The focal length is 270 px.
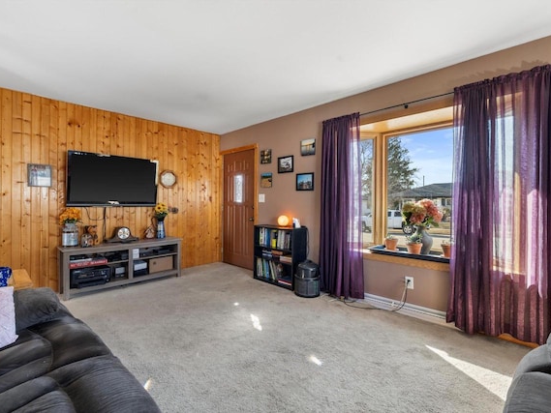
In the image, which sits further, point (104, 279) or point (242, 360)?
point (104, 279)

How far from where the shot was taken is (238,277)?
163 inches

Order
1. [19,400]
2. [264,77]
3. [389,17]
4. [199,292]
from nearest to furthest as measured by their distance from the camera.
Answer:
1. [19,400]
2. [389,17]
3. [264,77]
4. [199,292]

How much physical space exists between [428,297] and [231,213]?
334 centimetres

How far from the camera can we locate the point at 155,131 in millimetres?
4306

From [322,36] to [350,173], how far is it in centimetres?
149

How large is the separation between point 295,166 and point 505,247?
2.44 metres

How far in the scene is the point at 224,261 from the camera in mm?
5146

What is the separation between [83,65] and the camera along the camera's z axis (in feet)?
8.35

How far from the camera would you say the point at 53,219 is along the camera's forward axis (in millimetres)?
3372

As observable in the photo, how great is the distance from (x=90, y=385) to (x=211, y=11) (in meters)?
2.19

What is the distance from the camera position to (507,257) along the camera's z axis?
224 centimetres

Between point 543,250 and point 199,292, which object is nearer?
point 543,250

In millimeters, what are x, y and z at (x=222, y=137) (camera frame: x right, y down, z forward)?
(-1027, -1313, 5172)

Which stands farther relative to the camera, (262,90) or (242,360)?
(262,90)

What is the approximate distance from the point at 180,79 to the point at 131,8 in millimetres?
1063

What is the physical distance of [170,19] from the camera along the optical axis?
1942 mm

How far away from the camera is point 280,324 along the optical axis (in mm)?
2549

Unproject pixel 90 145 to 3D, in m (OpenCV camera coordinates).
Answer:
(-2.55, -0.84, 3.67)

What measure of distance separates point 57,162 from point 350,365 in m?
3.99

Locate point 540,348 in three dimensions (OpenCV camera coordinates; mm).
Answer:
(1161, 624, 1226)

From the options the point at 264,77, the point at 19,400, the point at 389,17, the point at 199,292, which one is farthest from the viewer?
the point at 199,292

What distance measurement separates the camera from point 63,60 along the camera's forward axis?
246cm
